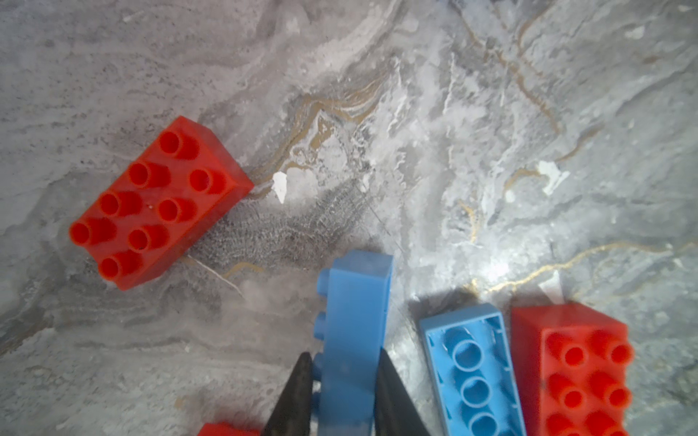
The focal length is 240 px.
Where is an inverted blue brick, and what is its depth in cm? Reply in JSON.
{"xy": [471, 374], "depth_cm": 10.7}
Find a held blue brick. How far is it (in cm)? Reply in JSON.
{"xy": [355, 313], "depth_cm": 8.1}
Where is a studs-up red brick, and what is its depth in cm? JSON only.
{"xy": [581, 370], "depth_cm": 9.6}
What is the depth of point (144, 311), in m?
0.120
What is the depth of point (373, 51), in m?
0.103
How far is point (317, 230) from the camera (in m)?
0.112
